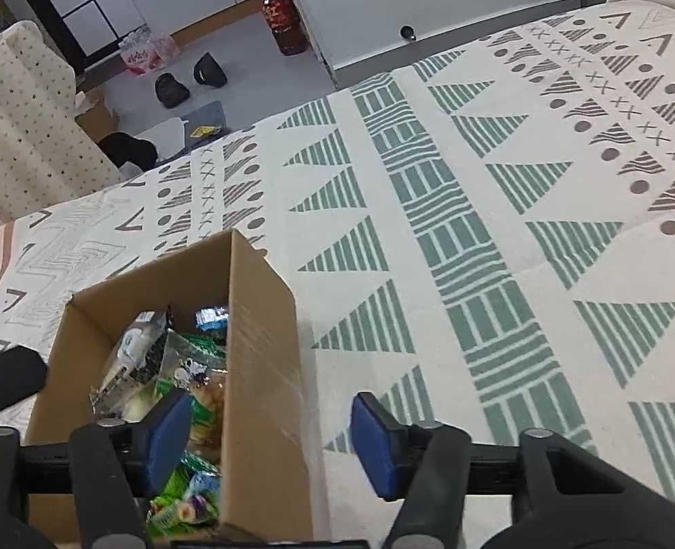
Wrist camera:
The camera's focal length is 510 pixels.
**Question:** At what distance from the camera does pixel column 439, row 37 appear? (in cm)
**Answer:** It's 149 cm away.

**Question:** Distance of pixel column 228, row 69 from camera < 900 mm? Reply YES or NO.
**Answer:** NO

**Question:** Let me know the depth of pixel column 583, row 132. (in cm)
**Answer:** It's roughly 42 cm from the lens.

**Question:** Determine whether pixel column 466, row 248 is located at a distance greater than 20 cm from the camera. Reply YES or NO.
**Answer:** YES

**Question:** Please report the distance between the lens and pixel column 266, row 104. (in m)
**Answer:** Looks like 1.69 m.

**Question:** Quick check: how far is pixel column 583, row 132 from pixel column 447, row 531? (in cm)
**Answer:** About 45 cm, straight-line.

